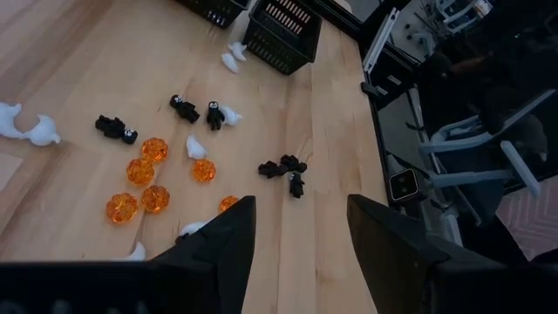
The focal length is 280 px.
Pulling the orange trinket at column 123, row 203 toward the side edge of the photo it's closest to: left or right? Left
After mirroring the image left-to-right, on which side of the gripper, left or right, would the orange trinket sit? Right
